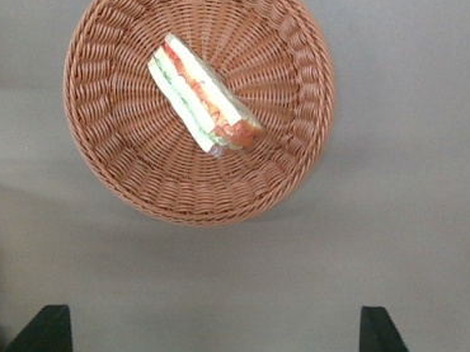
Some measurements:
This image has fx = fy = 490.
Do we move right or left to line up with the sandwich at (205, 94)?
left

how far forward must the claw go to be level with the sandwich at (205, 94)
approximately 335 mm

